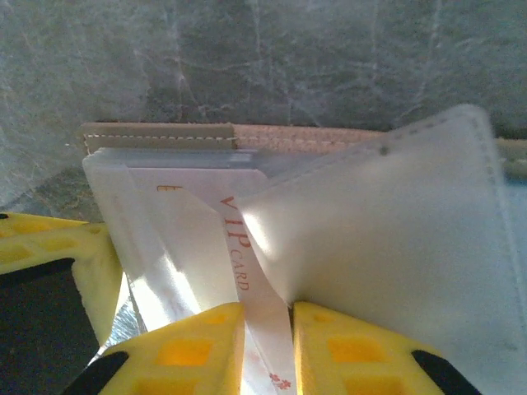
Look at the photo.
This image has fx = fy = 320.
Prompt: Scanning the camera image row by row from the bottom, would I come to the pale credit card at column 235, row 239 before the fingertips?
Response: No

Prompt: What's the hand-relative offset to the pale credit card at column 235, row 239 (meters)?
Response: Left by 0.009 meters; up by 0.023 meters; forward by 0.005 meters

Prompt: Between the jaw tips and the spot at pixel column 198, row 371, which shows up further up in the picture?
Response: The jaw tips

